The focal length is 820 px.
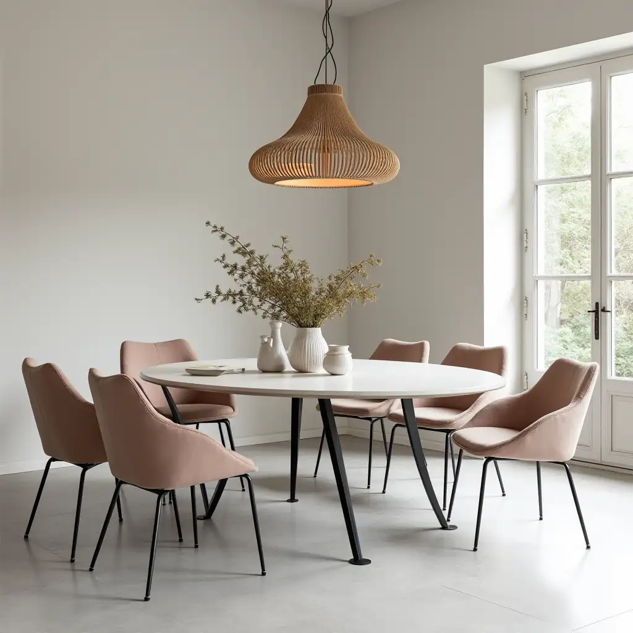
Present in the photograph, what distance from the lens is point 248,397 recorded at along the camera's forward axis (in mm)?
6309

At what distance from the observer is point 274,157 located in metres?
3.99

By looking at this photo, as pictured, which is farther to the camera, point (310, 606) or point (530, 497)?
point (530, 497)

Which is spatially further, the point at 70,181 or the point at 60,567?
the point at 70,181

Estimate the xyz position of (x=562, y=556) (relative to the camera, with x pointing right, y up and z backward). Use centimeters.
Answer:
(108, -105, -360)

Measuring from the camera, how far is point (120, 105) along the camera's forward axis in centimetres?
568

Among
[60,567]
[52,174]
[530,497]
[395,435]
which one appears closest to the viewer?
[60,567]

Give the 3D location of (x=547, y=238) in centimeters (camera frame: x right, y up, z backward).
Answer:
(163, 55, -580)

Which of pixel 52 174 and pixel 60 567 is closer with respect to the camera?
pixel 60 567

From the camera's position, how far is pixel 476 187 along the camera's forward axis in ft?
19.1

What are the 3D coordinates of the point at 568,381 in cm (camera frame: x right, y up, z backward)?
(124, -32, -403)

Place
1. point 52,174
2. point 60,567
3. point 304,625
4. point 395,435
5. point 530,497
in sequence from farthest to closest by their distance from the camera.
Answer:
point 395,435, point 52,174, point 530,497, point 60,567, point 304,625

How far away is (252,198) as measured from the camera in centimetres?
633

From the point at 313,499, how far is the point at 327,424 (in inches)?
42.3

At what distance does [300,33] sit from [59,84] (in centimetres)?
209

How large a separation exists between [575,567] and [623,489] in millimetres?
1503

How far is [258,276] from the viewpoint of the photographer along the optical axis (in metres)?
4.03

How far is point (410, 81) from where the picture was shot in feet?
20.7

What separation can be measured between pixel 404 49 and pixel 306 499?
11.9 feet

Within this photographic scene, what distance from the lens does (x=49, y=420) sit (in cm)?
369

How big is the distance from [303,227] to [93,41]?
2107 millimetres

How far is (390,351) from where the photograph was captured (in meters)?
5.31

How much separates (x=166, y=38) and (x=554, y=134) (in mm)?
2826
